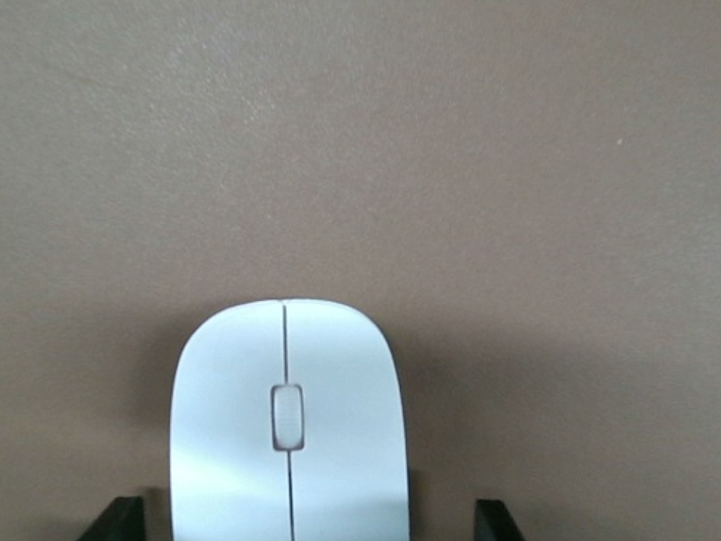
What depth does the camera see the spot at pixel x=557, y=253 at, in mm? 157 millimeters
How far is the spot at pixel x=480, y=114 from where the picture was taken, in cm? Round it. 15 centimeters
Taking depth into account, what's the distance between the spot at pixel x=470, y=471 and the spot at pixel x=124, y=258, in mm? 112 millimeters
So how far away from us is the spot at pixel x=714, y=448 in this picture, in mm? 164 millimeters
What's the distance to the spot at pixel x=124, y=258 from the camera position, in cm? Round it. 15 centimeters
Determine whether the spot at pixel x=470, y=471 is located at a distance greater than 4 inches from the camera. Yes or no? Yes
